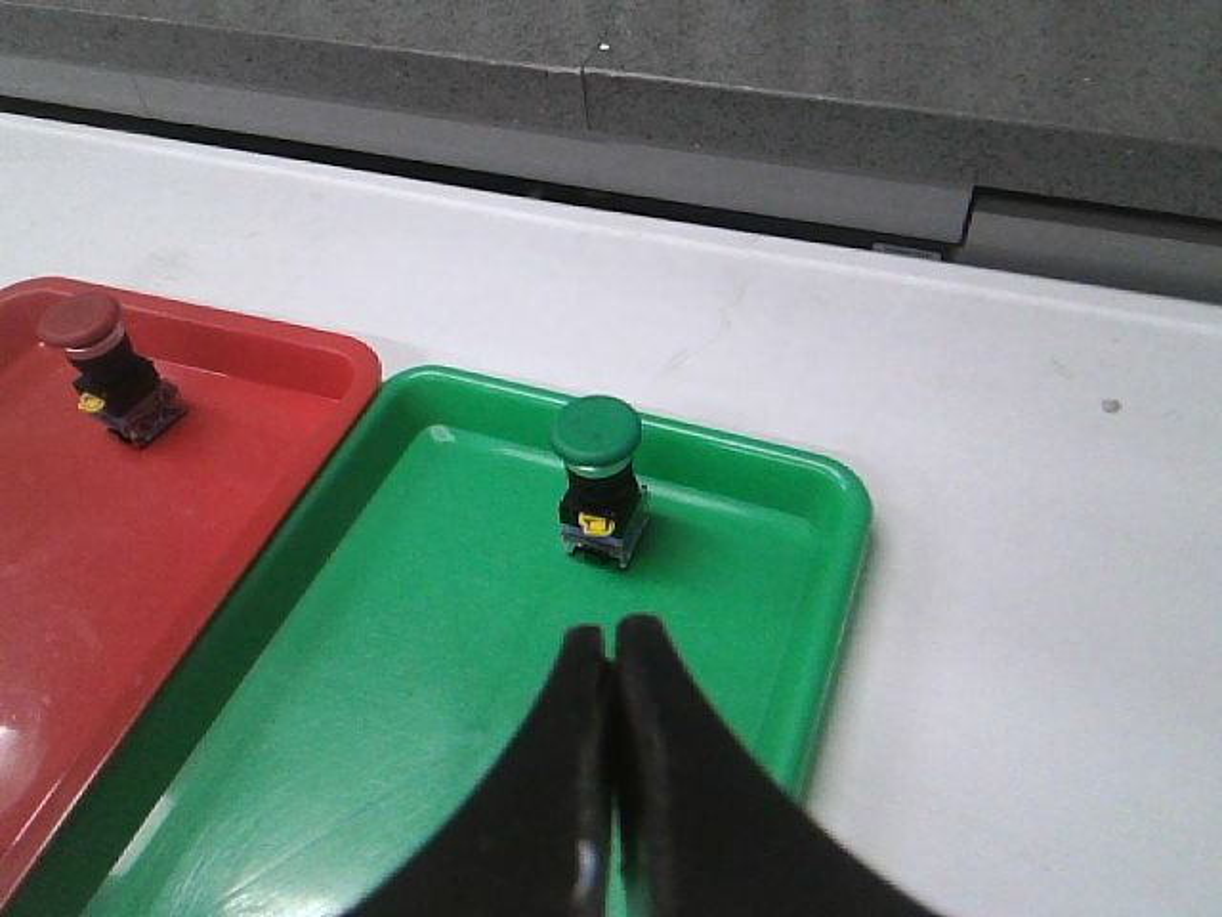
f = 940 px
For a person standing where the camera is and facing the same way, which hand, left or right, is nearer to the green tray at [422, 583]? left
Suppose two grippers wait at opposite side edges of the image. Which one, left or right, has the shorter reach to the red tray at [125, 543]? left
